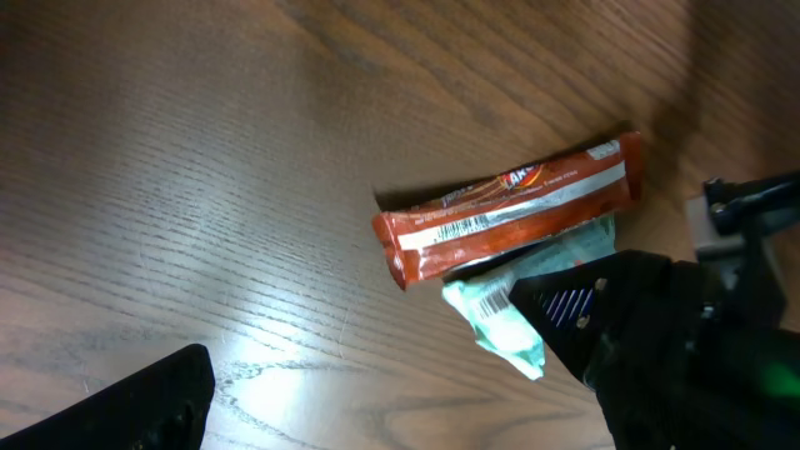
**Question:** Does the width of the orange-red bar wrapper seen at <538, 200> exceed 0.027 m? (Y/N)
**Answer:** Y

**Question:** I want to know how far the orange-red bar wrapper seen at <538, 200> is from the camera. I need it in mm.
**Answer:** It's roughly 245 mm from the lens.

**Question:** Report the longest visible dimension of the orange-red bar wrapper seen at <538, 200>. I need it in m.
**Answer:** It measures roughly 0.172 m.

